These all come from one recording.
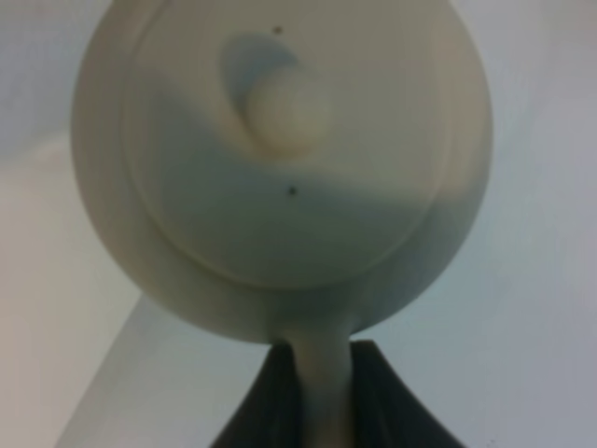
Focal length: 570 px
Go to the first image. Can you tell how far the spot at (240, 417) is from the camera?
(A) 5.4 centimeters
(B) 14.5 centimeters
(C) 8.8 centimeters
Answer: C
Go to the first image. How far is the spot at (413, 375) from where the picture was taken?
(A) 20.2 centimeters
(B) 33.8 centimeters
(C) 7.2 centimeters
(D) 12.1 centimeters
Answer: B
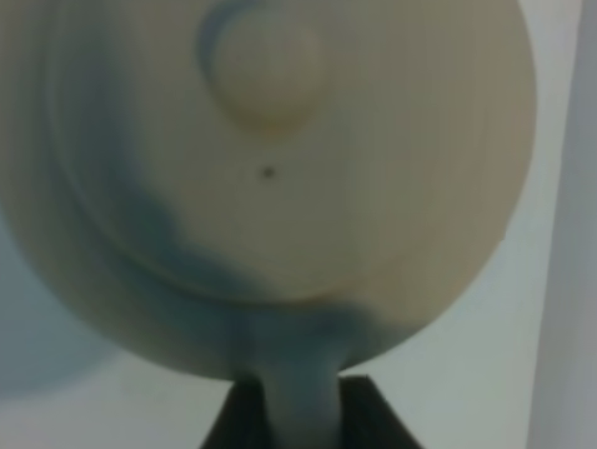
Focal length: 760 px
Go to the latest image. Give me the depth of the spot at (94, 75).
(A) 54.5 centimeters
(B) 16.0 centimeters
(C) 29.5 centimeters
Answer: B
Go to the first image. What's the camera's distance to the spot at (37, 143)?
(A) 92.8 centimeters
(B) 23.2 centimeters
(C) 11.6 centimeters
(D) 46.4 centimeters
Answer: B
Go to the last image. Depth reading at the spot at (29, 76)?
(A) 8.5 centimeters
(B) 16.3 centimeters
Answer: B
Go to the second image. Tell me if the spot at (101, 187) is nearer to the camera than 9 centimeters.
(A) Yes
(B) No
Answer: B
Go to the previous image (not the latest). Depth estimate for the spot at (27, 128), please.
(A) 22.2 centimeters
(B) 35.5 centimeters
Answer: A
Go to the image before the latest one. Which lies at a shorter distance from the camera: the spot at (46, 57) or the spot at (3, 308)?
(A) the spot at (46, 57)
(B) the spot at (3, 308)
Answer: A
